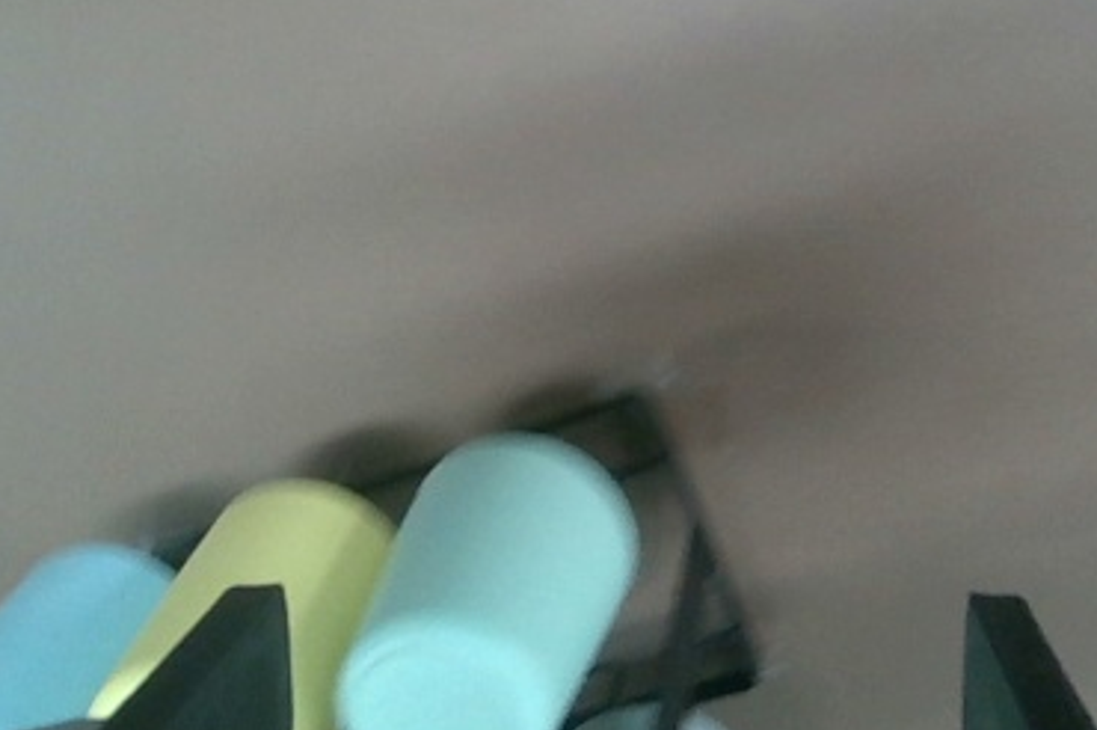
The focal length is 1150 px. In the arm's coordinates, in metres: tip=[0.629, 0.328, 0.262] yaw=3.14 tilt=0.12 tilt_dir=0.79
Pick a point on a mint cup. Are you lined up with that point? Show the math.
Mint cup: at (484, 624)
Spot straight below the gripper: (737, 218)
Gap right in the picture ≈ -0.056 m
Gap up in the picture ≈ -0.069 m
Picture right, in the arm's axes = (cos(yaw), sin(yaw)) = (cos(3.14), sin(3.14)) = (-1.000, 0.002)
Picture up, in the arm's axes = (-sin(yaw), cos(yaw)) = (-0.002, -1.000)
Move = gap right · picture right + gap up · picture up = -0.056 · (-1.000, 0.002) + (-0.069) · (-0.002, -1.000) = (0.056, 0.069) m
Target = tip + move = (0.629, 0.328) + (0.056, 0.069) = (0.685, 0.397) m
Distance to move = √(0.056² + 0.069²) = 0.089 m
Lined up (within 0.02 m)? 0.089 ≥ 0.02, so no
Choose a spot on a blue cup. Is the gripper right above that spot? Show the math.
Blue cup: at (10, 675)
Spot straight below the gripper: (737, 218)
Gap right in the picture ≈ -0.208 m
Gap up in the picture ≈ -0.108 m
Picture right, in the arm's axes = (cos(yaw), sin(yaw)) = (cos(3.14), sin(3.14)) = (-1.000, 0.002)
Picture up, in the arm's axes = (-sin(yaw), cos(yaw)) = (-0.002, -1.000)
Move = gap right · picture right + gap up · picture up = -0.208 · (-1.000, 0.002) + (-0.108) · (-0.002, -1.000) = (0.208, 0.108) m
Target = tip + move = (0.629, 0.328) + (0.208, 0.108) = (0.837, 0.436) m
Distance to move = √(0.208² + 0.108²) = 0.234 m
Lined up (within 0.02 m)? 0.234 ≥ 0.02, so no
